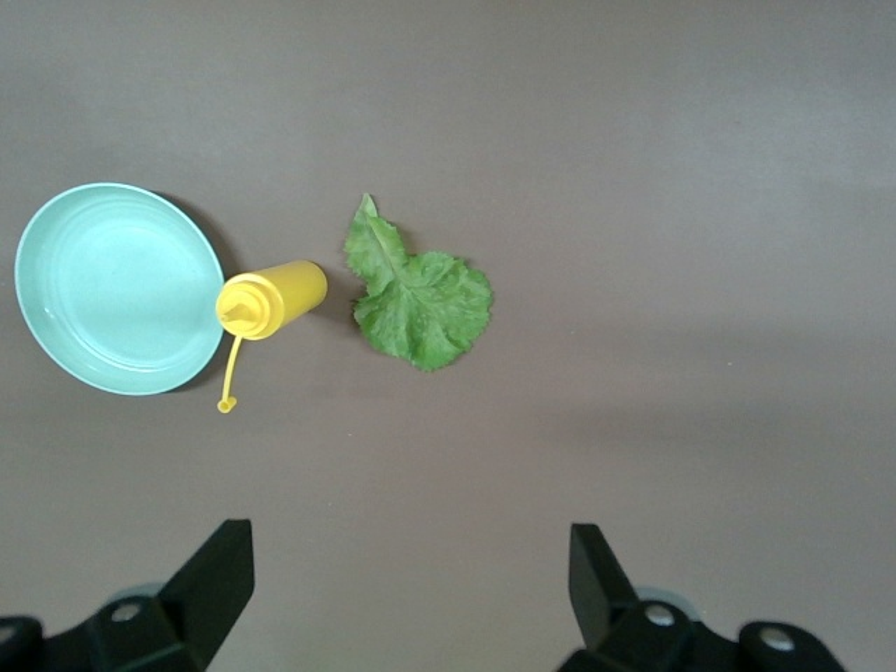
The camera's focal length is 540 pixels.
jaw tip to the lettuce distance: 35.7 cm
